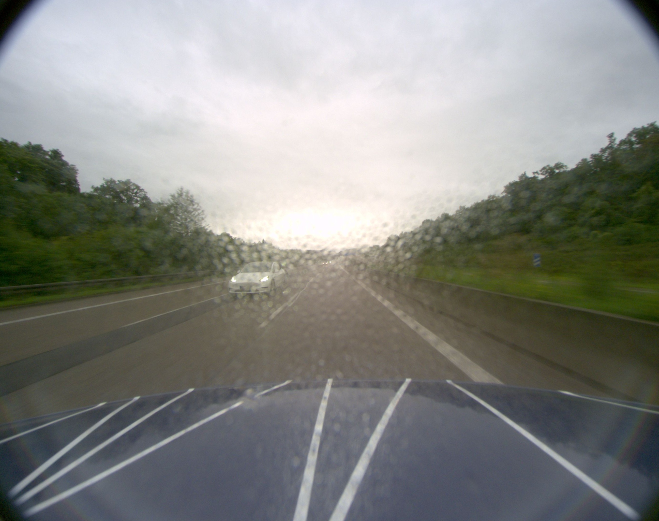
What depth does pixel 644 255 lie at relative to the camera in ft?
67.4

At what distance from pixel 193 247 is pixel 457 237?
6533 centimetres

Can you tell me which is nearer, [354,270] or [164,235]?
[164,235]

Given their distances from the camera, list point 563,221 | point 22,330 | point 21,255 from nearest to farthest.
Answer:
1. point 22,330
2. point 21,255
3. point 563,221

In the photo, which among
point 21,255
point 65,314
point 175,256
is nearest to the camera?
point 65,314

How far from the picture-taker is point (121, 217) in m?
38.7

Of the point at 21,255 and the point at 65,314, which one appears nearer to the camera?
the point at 65,314

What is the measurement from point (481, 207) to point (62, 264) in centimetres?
7496

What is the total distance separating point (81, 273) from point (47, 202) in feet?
61.2

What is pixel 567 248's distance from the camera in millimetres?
28876

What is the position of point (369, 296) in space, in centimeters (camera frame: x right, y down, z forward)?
(175, 151, 1039)

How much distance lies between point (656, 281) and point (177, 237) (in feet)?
136

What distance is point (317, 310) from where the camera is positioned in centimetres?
784

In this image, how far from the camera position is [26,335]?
228 inches

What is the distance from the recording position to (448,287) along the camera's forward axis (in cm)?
671

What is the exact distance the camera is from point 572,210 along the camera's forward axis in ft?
119

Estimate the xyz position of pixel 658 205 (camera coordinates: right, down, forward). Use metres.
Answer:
(38.44, -6.71, 27.12)

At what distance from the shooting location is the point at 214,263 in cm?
3184

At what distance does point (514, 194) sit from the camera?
53.1 m

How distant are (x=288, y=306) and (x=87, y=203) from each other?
44.0 m

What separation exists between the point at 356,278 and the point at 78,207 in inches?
1666

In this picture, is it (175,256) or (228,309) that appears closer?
(228,309)

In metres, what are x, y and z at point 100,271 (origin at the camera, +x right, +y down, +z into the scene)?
(-16.05, 0.58, 16.10)
